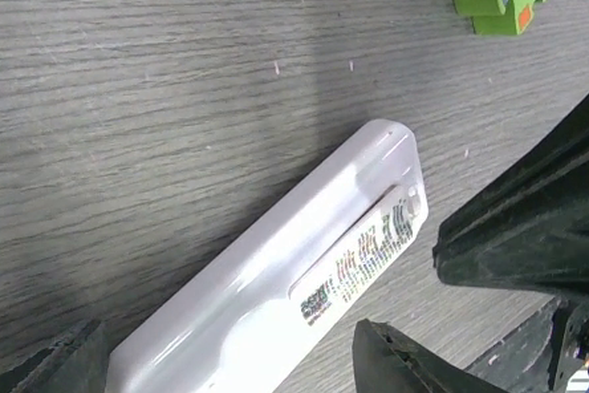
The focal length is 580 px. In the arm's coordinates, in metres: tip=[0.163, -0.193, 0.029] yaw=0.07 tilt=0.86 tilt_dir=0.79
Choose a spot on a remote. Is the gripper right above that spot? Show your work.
Remote: pixel (271, 299)
Spot straight below the gripper: (216, 319)
Error right in the image: about 0.018 m
Error up in the image: about 0.002 m
Image right, in the arm's axes = (cos(yaw), sin(yaw)) = (cos(0.07), sin(0.07)) = (0.998, 0.070)
Image up, in the arm's axes = (-sin(yaw), cos(yaw)) = (-0.070, 0.998)
Move = error right * image right + error up * image up = 0.018 * (0.998, 0.070) + 0.002 * (-0.070, 0.998) = (0.018, 0.003) m
New position = tip + move = (0.163, -0.193) + (0.018, 0.003) = (0.181, -0.190) m
Distance to move = sqrt(0.018^2 + 0.003^2) = 0.018 m
Lined up (within 0.02 m)? 0.018 < 0.02, so yes
